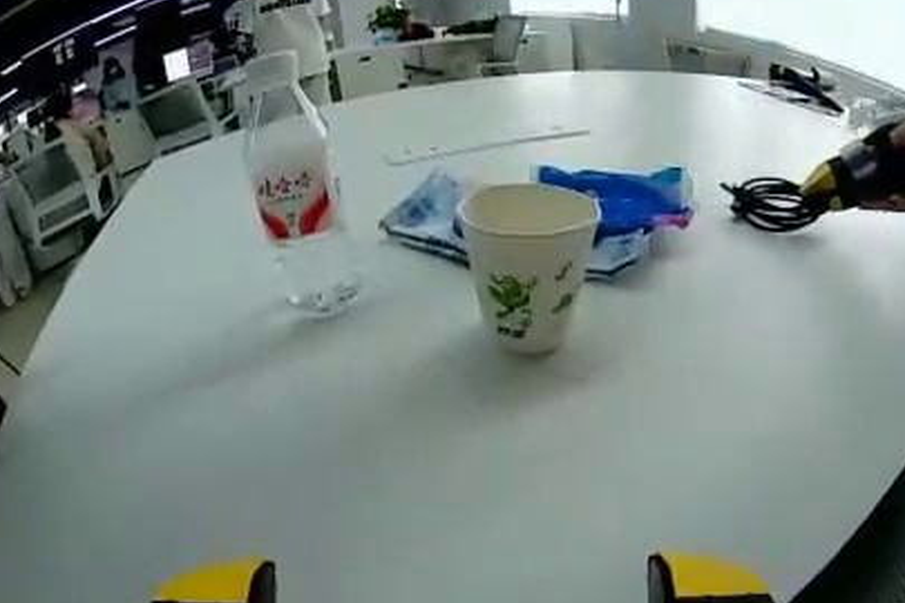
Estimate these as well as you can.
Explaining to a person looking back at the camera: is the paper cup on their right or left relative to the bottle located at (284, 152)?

left

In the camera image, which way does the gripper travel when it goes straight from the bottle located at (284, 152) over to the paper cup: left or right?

right

